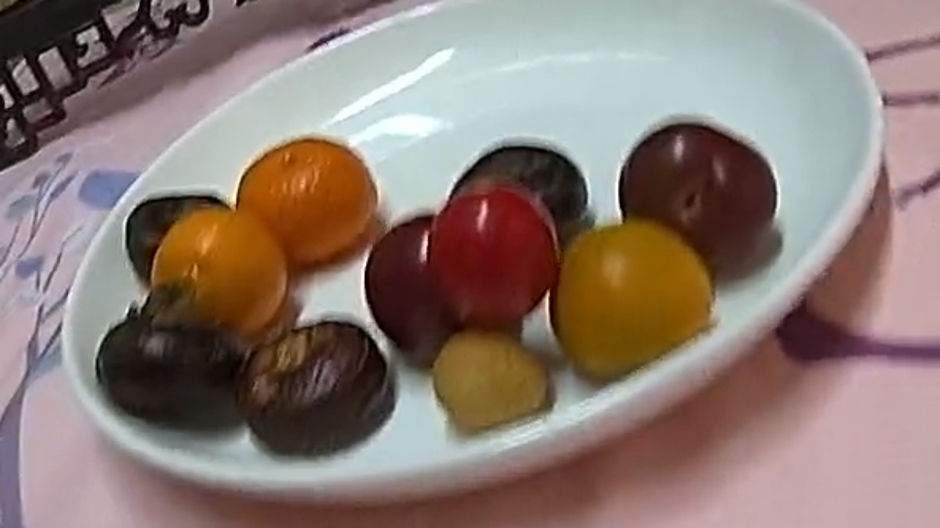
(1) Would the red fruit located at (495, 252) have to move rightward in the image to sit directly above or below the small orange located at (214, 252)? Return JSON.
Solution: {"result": "no"}
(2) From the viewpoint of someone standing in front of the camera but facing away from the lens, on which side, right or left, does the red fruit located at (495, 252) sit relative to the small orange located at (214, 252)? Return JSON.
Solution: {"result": "right"}
